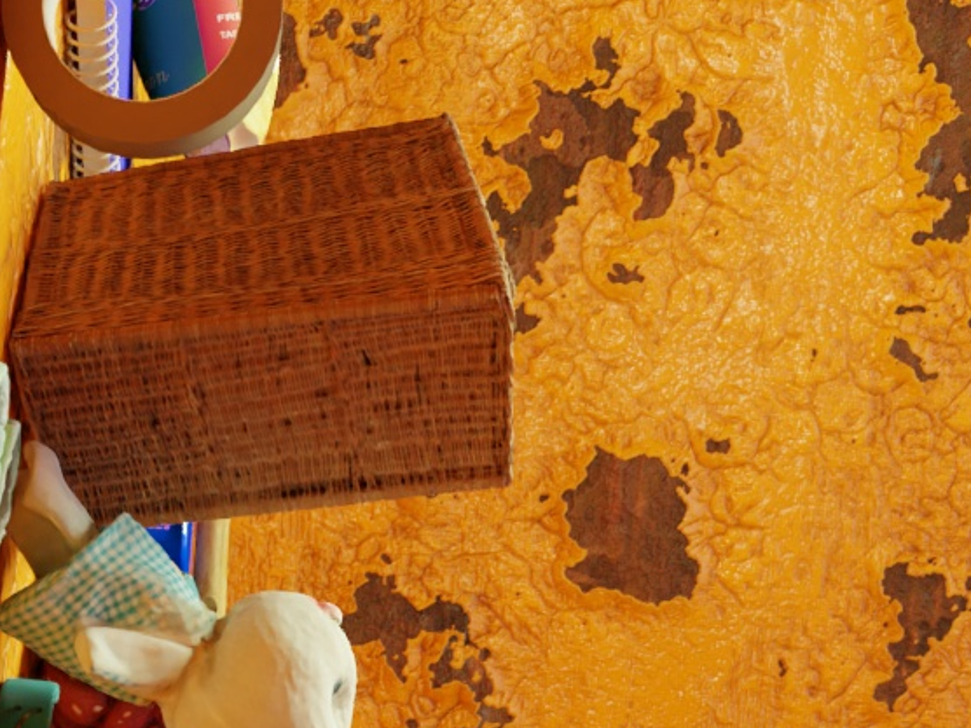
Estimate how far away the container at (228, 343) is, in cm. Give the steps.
Edge pixels: (11, 324), (511, 324)
True span ≈ 20.5 cm
Span in pixels = 511 − 11 = 500 px
Focal length ≈ 1600 px
Depth = focal length × true span ÷ span in pixels = 1600 × 20.5 ÷ 500 = 65.6 cm
